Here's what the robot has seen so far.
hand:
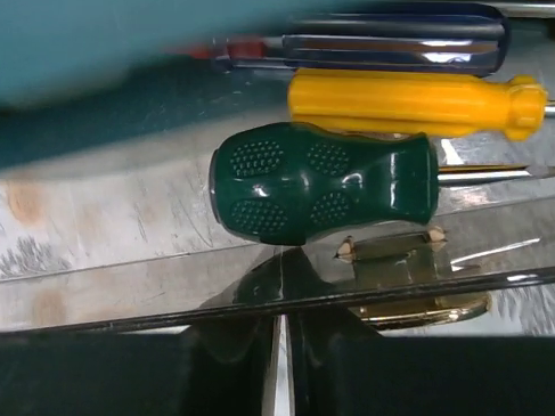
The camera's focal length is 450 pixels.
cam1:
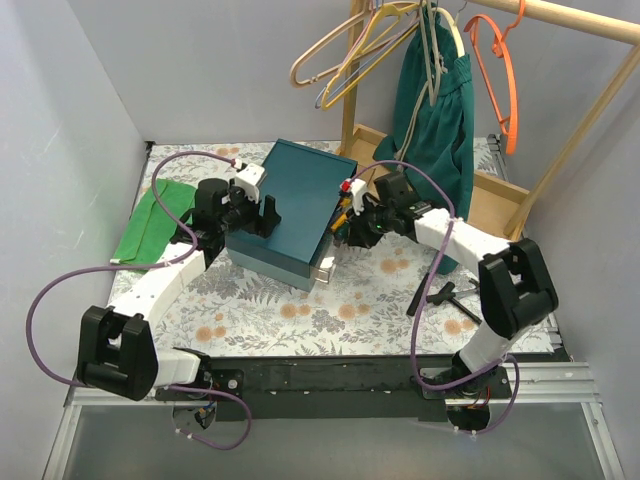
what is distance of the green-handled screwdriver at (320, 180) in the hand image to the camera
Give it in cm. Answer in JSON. {"answer_cm": 12}
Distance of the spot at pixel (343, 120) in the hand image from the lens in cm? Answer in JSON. {"answer_cm": 14}
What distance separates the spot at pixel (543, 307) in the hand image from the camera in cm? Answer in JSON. {"answer_cm": 21}
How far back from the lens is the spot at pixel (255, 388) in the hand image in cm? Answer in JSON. {"answer_cm": 5}
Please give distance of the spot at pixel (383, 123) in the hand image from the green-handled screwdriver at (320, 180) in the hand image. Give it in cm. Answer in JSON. {"answer_cm": 3}
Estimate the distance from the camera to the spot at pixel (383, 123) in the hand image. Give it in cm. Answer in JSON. {"answer_cm": 14}
